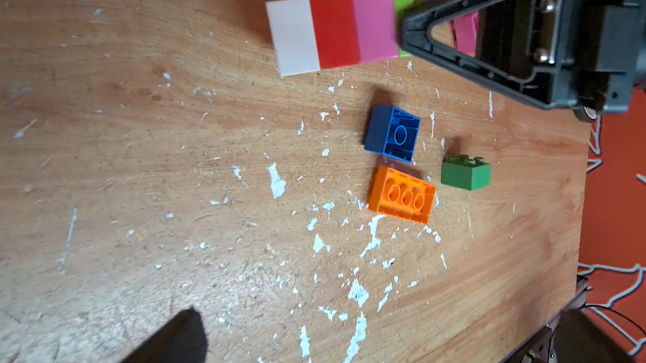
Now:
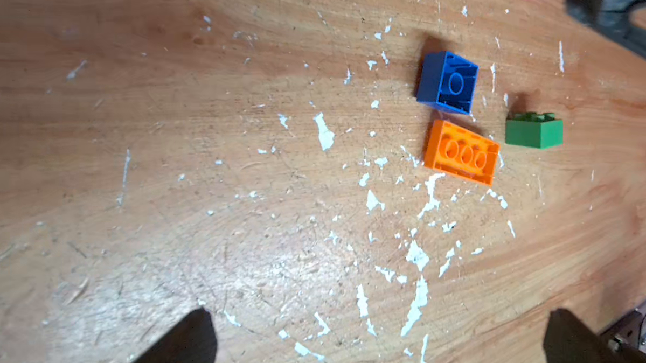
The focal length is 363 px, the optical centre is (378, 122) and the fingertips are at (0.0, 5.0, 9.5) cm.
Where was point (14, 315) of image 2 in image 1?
out of view
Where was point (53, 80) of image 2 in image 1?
out of view
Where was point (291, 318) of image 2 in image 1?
out of view
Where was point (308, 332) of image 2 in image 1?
out of view
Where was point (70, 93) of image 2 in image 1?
[15, 153]
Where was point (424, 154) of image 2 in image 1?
[368, 198]
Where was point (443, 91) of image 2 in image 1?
[389, 142]
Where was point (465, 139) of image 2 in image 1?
[406, 183]
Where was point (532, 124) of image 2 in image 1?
[464, 168]
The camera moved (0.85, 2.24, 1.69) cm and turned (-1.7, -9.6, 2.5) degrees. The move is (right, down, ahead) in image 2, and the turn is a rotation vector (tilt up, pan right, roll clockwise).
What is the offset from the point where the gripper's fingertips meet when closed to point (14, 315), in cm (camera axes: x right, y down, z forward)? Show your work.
In image 1: out of view, so can't triangulate
Depth ≈ 13.5 cm
Right of the camera ≈ -13.6 cm
Down from the camera ≈ 6.8 cm
Offset = (right, down, depth) - fingertips = (-13.6, 6.8, 13.5) - (0.0, 5.0, 9.5) = (-13.6, 1.8, 4.0) cm
Is that point where the fingertips would close? no
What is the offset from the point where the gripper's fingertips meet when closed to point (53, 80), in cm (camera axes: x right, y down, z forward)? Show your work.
In image 1: out of view, so can't triangulate
Depth ≈ 13.6 cm
Right of the camera = (x - centre x) * depth / focal length = (53 - 378) * 13.6 / 363 = -12.2 cm
Down from the camera = (y - centre y) * depth / focal length = (80 - 122) * 13.6 / 363 = -1.6 cm
Offset = (right, down, depth) - fingertips = (-12.2, -1.6, 13.6) - (0.0, 5.0, 9.5) = (-12.2, -6.6, 4.1) cm
Is that point where the fingertips would close? no
